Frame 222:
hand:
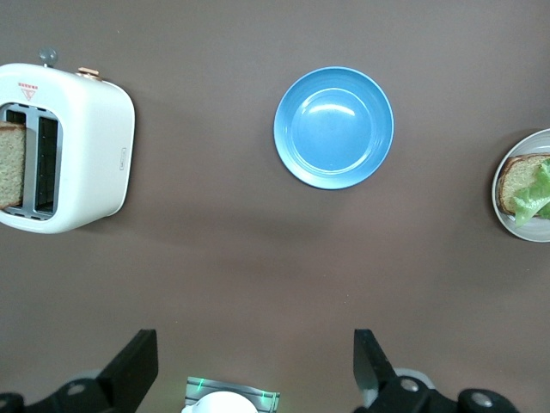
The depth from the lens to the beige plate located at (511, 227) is 23 inches.
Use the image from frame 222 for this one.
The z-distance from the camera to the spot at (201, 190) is 24 inches.
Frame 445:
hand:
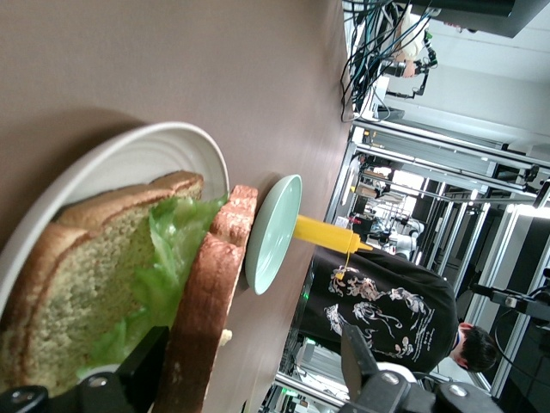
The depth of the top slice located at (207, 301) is 5 inches.
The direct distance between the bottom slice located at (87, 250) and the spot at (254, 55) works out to 10 inches.
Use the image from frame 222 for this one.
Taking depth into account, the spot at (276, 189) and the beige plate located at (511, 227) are 17 inches apart.
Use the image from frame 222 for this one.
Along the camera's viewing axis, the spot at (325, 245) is 25 inches out.
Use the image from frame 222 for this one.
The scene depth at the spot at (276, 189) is 24 inches.
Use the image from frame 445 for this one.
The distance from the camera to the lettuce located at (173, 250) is 8 inches.
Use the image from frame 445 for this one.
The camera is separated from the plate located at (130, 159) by 7 inches.
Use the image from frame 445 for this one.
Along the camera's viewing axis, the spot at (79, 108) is 6 inches out.
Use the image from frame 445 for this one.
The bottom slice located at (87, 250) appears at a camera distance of 6 inches.
